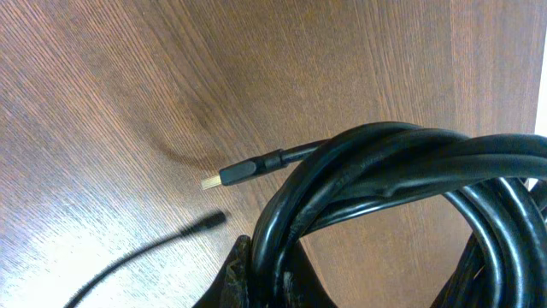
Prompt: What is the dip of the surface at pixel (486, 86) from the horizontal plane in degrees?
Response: 0°

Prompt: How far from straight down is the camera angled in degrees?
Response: 30°

